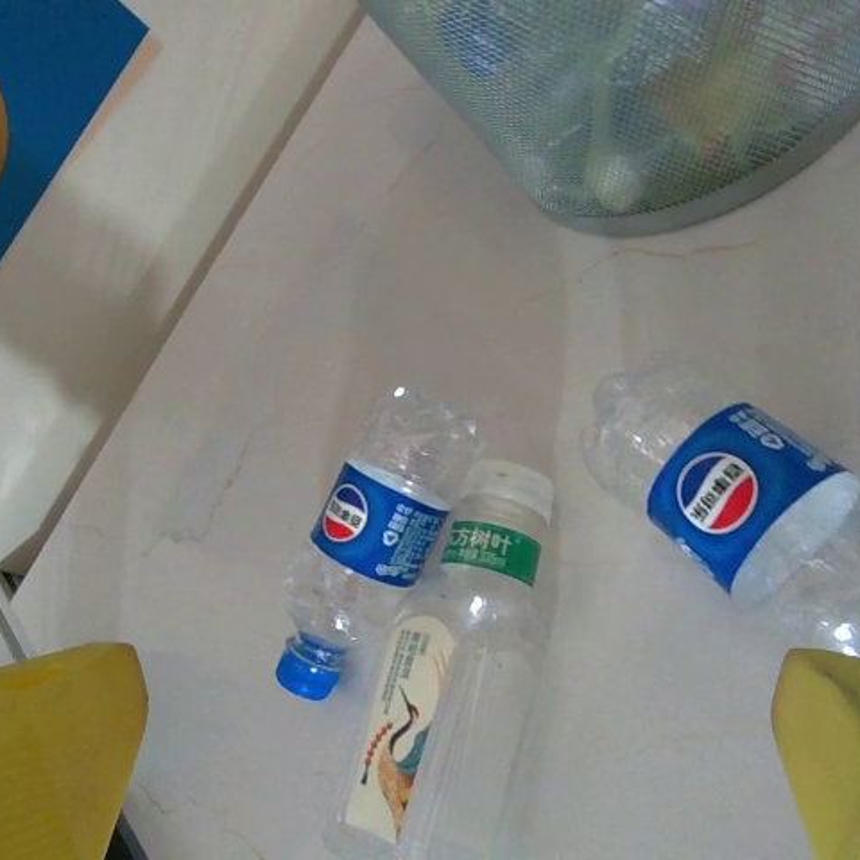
Which way, up or down in the image, would the blue cap at (307, 679) have to slide to end up at the blue label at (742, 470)? Answer: up
If the blue cap at (307, 679) marks the destination, how far should the blue-capped Pepsi bottle at (371, 541) travel left/right, up/down and forward/back as the camera sees it? Report lengths in centimetres. Positive means right and up and forward. Answer: -3.3, -6.9, 1.7
In this wrist-camera image, is the blue label farther from the camera than the blue cap at (307, 679) or closer to it? Answer: closer
Along the image's horizontal axis, which side of the blue label do the jaws fall on? Answer: left
